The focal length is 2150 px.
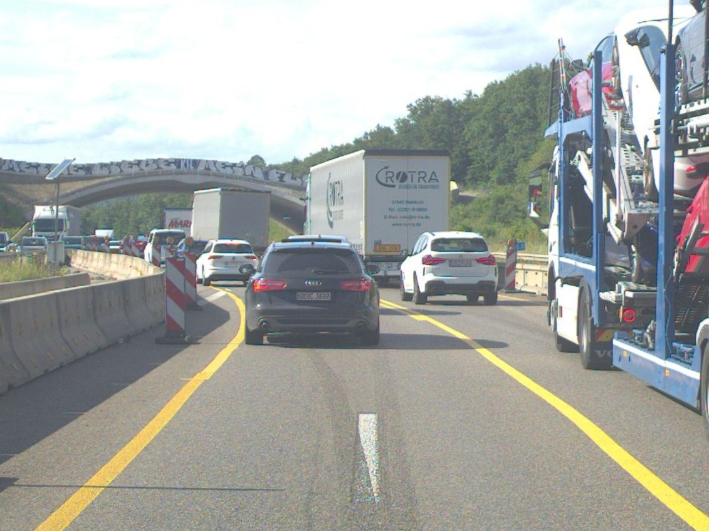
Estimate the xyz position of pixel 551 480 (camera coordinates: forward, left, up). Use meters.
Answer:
(13.33, -1.23, -1.33)

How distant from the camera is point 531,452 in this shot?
15.1 metres

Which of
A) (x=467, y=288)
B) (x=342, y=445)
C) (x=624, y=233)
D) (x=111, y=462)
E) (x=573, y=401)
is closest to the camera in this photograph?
(x=111, y=462)

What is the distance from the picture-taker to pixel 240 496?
12.4 metres

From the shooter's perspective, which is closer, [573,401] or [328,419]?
[328,419]

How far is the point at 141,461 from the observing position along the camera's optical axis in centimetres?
1433

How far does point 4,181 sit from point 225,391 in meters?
7.88

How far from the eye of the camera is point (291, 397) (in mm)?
19884

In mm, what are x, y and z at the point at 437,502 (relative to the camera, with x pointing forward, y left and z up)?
(12299, -476, -1352)

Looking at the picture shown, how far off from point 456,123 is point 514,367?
125ft

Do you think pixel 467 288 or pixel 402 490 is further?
pixel 467 288

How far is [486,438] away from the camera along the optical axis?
16206 millimetres

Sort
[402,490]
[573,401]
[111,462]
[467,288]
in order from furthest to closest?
[467,288] > [573,401] > [111,462] > [402,490]

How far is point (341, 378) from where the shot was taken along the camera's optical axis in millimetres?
22370

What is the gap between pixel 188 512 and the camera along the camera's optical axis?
11.8m

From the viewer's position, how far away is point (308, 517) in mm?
11555

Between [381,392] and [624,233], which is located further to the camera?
[624,233]

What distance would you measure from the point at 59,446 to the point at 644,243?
8.57 meters

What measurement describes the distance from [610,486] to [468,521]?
186 cm

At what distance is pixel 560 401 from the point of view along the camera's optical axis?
64.6ft

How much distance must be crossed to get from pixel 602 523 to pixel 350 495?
1.79m

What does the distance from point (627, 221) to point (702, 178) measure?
6.11ft

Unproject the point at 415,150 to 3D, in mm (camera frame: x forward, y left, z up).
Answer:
(62086, -1785, 3296)
